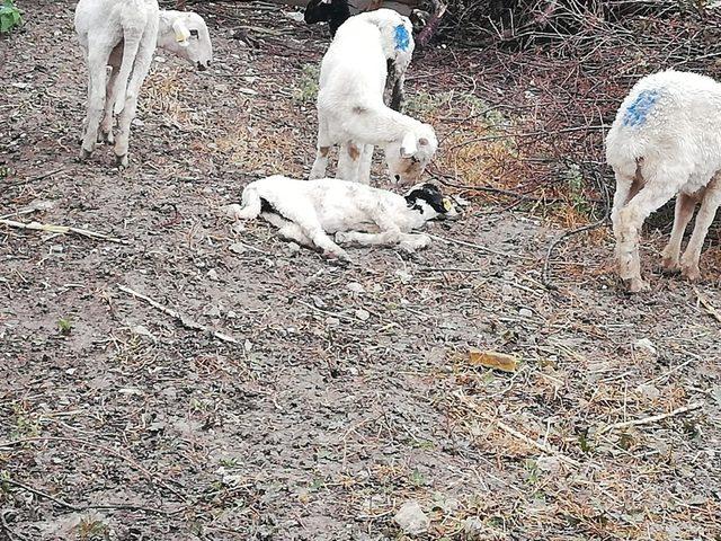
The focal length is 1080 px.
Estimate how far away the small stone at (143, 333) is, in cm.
575.4
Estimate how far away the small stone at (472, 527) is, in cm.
444.7
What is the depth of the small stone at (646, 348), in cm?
642.6
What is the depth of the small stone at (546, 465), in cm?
503.1
